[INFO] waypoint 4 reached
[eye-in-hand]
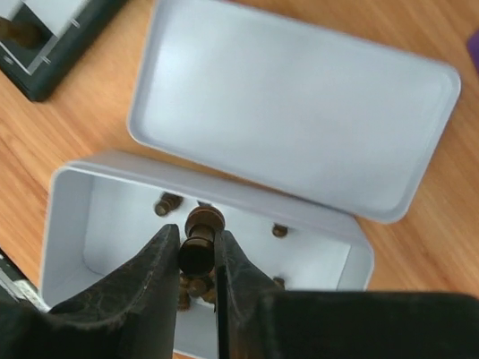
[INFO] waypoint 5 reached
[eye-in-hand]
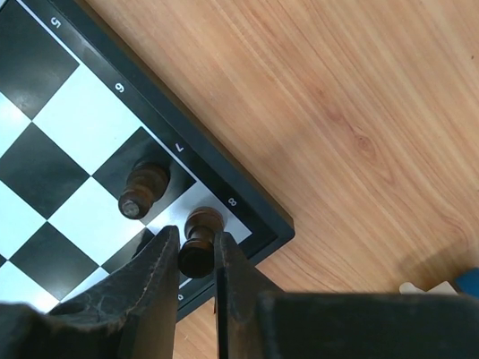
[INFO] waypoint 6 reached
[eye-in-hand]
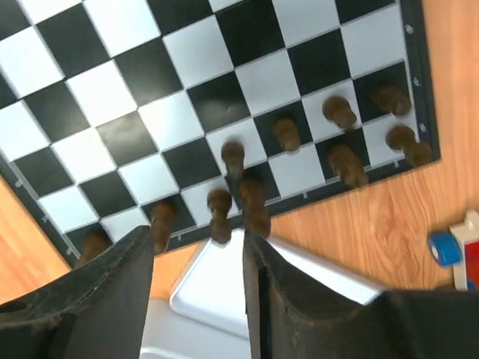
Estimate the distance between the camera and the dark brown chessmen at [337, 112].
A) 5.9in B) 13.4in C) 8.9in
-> C
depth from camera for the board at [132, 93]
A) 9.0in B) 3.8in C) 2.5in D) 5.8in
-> A
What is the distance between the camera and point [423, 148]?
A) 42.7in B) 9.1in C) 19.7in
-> B
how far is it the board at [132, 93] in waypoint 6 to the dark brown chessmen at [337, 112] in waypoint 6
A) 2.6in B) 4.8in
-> B
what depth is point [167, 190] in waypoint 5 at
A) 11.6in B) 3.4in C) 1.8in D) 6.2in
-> D
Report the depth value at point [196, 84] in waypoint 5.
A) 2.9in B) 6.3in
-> B
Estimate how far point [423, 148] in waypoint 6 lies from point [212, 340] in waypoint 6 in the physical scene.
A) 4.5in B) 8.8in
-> B
